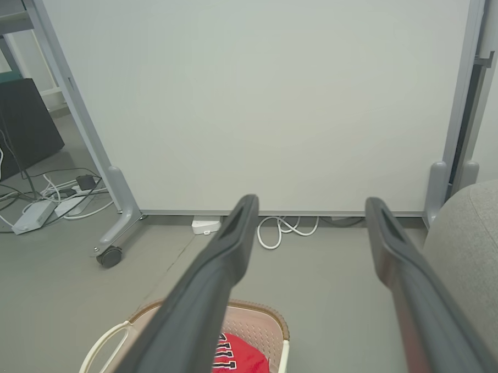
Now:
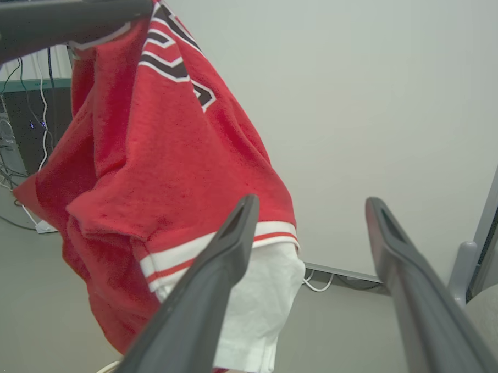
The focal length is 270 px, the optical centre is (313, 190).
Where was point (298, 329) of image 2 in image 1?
[292, 271]
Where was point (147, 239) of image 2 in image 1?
moved
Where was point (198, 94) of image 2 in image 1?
moved
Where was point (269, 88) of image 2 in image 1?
[216, 35]
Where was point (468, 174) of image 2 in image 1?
[430, 95]
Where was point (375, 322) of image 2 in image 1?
[363, 252]
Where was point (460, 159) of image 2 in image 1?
[420, 80]
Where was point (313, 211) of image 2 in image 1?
[287, 159]
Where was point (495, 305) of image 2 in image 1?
[461, 204]
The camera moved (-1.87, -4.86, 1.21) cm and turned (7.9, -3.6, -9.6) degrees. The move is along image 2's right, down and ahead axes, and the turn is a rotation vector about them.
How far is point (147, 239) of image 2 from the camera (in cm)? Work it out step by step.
In image 1: it moved, so can't triangulate
Depth by eye ≈ 12.6 cm
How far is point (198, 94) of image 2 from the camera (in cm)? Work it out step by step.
In image 1: it moved, so can't triangulate
Depth by eye ≈ 15.2 cm
